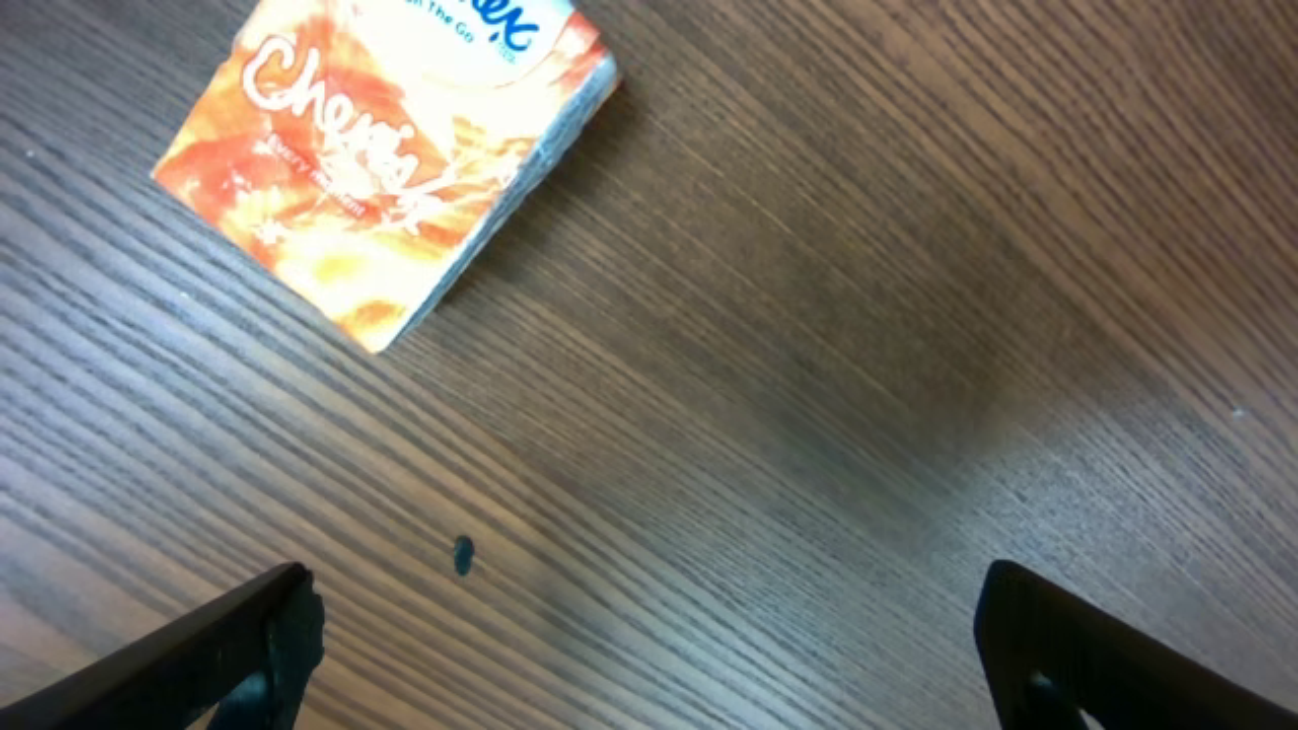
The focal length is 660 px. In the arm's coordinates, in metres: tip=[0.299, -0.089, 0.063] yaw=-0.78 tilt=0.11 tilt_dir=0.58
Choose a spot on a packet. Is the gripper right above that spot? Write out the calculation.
Packet: pixel (390, 112)
Where the gripper would land: (640, 397)
Error right in the image: about -0.044 m
Error up in the image: about 0.066 m
Image right, in the arm's axes = (cos(yaw), sin(yaw)) = (cos(-0.78), sin(-0.78)) = (0.711, -0.703)
Image up, in the arm's axes = (-sin(yaw), cos(yaw)) = (0.703, 0.711)
Move = error right * image right + error up * image up = -0.044 * (0.711, -0.703) + 0.066 * (0.703, 0.711) = (0.015, 0.078) m
Target = tip + move = (0.299, -0.089) + (0.015, 0.078) = (0.314, -0.011) m
Distance to move = sqrt(0.015^2 + 0.078^2) = 0.079 m
Lined up (within 0.02 m)? 0.079 >= 0.02, so no
